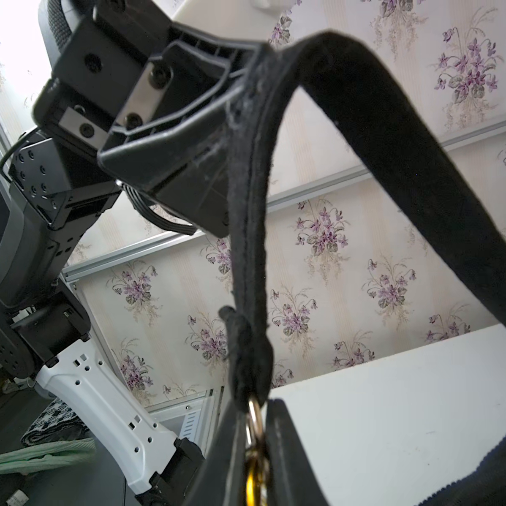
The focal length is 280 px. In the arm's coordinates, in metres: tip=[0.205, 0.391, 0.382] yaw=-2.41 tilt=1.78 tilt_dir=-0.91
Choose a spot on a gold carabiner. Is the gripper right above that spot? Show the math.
Gold carabiner: pixel (258, 469)
Going straight down, the gripper lands at: (253, 414)
Offset right in the picture ≈ 0.003 m
Offset up in the picture ≈ -0.023 m
Picture right, in the arm's axes = (cos(yaw), sin(yaw)) = (cos(-2.41), sin(-2.41)) = (-0.744, -0.668)
Picture up, in the arm's axes = (-sin(yaw), cos(yaw)) = (0.668, -0.744)
Move = offset right × picture right + offset up × picture up = 0.003 × (-0.744, -0.668) + (-0.023) × (0.668, -0.744) = (-0.018, 0.015) m
Target = tip + move = (0.205, 0.391) + (-0.018, 0.015) = (0.187, 0.406) m
Distance to move = √((-0.018)² + 0.015²) = 0.023 m
Lined up (within 0.02 m)? 0.023 ≥ 0.02, so no
